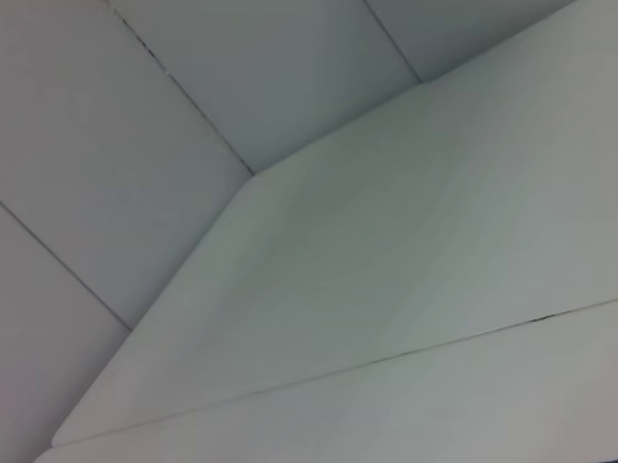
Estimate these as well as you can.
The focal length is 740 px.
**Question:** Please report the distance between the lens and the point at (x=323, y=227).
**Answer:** Close to 887 mm.

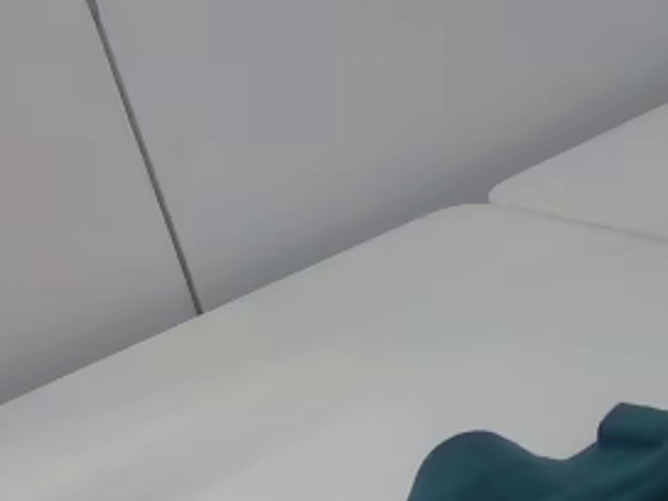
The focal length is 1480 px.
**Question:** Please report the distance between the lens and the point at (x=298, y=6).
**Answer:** Close to 887 mm.

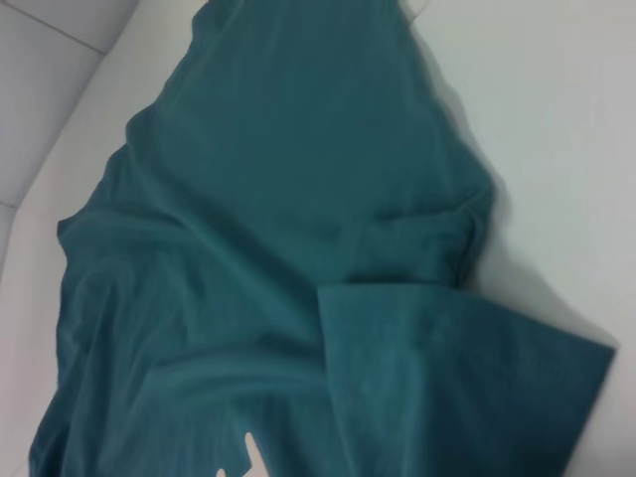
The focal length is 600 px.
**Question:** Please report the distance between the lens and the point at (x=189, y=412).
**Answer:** Close to 374 mm.

